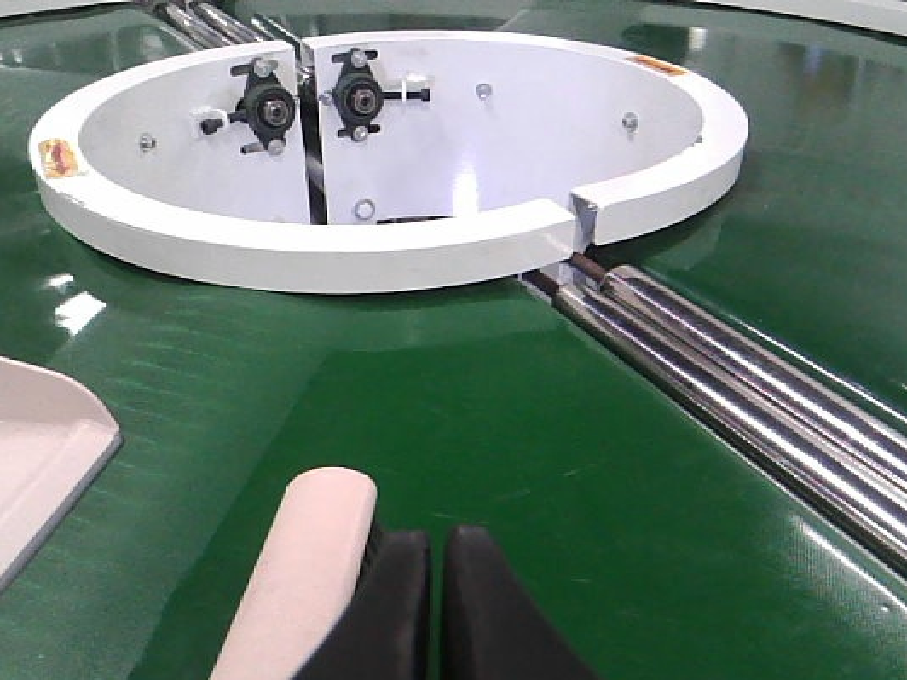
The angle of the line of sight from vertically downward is 58 degrees.
